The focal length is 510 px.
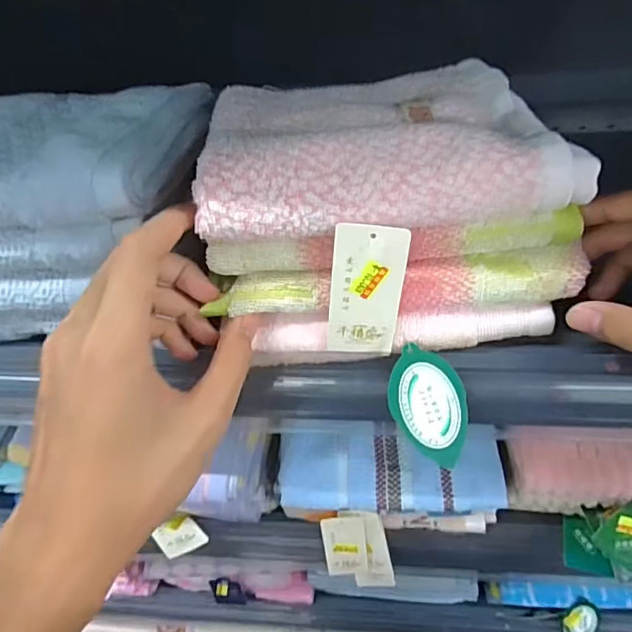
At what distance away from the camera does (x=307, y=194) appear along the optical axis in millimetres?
229

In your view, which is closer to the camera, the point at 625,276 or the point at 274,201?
the point at 274,201

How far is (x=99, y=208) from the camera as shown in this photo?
0.247 metres

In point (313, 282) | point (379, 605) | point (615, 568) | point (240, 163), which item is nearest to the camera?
point (240, 163)

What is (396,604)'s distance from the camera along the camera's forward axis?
0.663 metres

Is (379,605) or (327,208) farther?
(379,605)

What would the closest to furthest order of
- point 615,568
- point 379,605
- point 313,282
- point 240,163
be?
point 240,163
point 313,282
point 615,568
point 379,605

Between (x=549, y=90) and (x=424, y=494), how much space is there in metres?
0.744

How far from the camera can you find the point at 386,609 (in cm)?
67.5

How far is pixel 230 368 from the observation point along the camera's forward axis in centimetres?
25.2

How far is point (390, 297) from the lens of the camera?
0.252 metres

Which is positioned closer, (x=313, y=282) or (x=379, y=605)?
(x=313, y=282)

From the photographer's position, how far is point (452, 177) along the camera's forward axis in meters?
0.225

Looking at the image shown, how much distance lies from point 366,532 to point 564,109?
763mm

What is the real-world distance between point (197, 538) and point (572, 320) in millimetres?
358

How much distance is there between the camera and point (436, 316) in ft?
0.891

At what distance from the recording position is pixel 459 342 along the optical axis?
0.910 feet

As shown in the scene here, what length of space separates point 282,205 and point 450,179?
0.078 metres

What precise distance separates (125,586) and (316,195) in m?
0.604

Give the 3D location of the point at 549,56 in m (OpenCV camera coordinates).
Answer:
(0.398, -0.443, 0.802)

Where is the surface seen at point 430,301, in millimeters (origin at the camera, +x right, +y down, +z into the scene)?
(60, -8, 262)

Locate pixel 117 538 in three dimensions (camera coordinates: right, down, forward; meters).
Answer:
(-0.078, 0.087, 0.216)

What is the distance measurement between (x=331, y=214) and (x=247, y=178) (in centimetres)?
4.2
